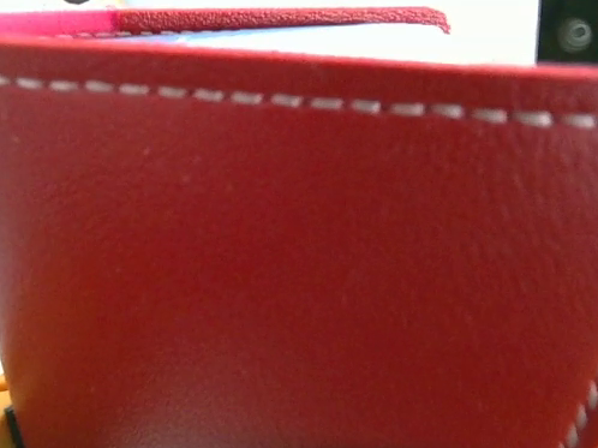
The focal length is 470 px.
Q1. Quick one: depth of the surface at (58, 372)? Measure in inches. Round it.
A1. 2 inches

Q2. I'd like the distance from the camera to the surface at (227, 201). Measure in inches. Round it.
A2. 2 inches

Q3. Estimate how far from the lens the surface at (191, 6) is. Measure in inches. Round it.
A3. 29 inches

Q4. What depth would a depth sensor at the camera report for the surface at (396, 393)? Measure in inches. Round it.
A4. 2 inches

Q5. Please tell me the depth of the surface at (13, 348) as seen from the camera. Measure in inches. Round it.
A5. 2 inches

